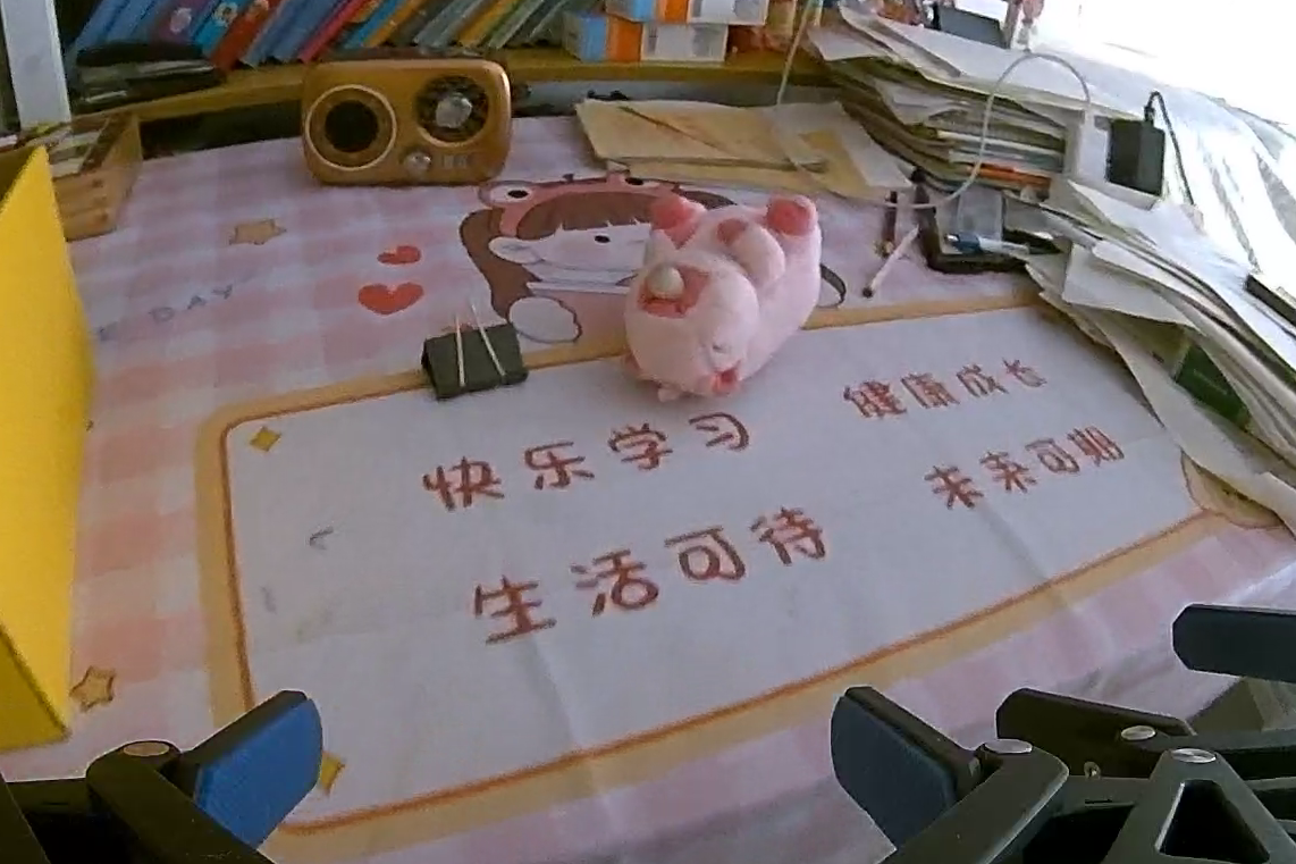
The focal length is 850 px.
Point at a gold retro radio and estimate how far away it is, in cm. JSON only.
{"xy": [407, 123], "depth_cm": 50.3}
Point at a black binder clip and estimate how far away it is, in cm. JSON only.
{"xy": [472, 361], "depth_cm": 36.6}
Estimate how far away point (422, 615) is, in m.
0.276
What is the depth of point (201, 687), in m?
0.245
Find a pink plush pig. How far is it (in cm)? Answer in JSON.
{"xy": [720, 302], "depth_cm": 33.4}
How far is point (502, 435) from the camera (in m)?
0.347
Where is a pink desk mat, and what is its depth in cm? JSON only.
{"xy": [691, 597], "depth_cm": 29.0}
